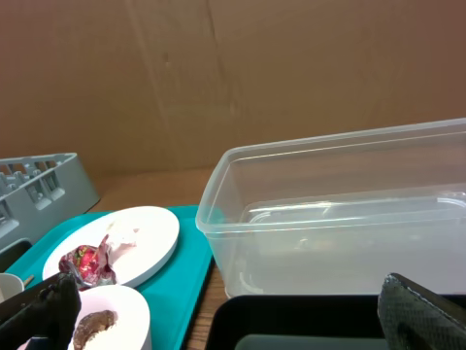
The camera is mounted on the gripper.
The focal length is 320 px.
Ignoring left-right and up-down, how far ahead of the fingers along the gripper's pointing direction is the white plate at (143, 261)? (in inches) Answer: 10in.
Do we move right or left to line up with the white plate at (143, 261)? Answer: Left.
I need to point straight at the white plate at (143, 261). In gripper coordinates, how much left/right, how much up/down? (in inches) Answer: 4in left, 8in down.
